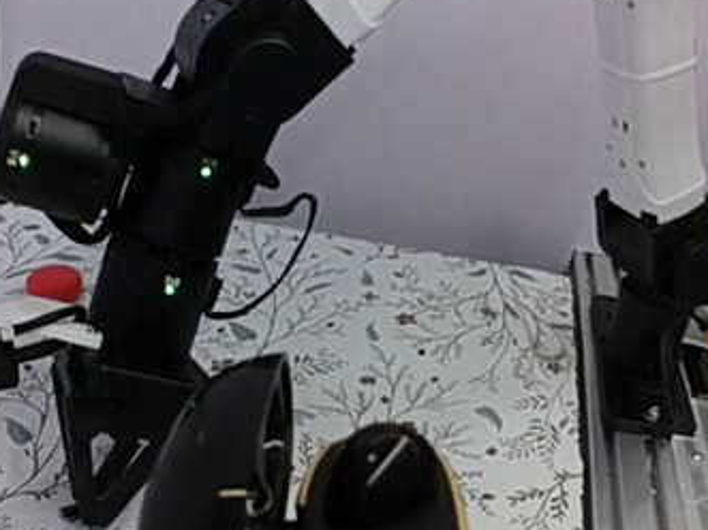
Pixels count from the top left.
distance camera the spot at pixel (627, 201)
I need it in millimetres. Depth: 468 millimetres.
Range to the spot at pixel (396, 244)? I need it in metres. I'd estimate 0.796 metres.
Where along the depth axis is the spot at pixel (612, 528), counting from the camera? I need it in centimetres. The spot at pixel (612, 528) sits about 38.7 centimetres away.
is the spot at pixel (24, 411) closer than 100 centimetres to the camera Yes.
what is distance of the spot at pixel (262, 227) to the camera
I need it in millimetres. About 749 millimetres from the camera.
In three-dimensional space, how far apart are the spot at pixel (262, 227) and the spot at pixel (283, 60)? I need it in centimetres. Approximately 45.4 centimetres.
